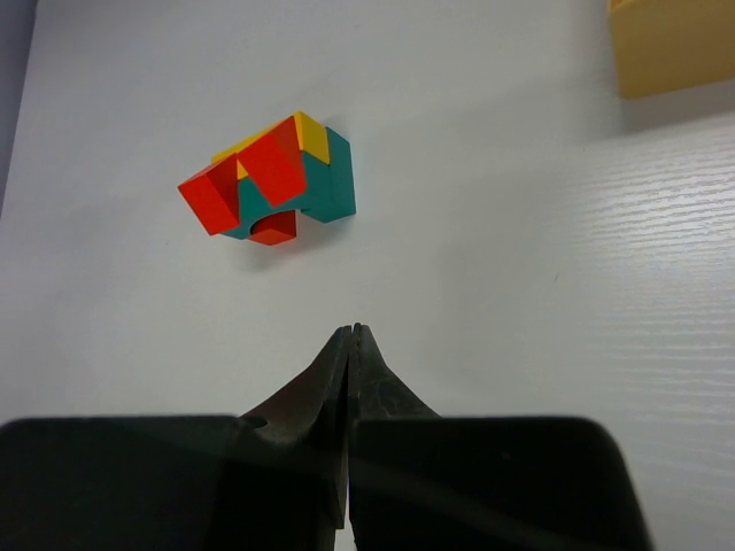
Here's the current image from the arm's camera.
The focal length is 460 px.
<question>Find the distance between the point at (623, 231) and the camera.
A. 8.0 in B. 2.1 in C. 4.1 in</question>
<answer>A</answer>
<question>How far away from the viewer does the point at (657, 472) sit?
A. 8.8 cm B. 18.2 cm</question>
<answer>B</answer>
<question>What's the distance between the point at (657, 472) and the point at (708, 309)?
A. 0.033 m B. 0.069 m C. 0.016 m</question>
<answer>B</answer>
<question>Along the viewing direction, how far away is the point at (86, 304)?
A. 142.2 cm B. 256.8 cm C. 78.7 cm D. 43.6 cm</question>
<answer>D</answer>
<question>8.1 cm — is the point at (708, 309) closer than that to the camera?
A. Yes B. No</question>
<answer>B</answer>
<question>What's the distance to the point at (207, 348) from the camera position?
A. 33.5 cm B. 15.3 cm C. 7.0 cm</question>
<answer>A</answer>
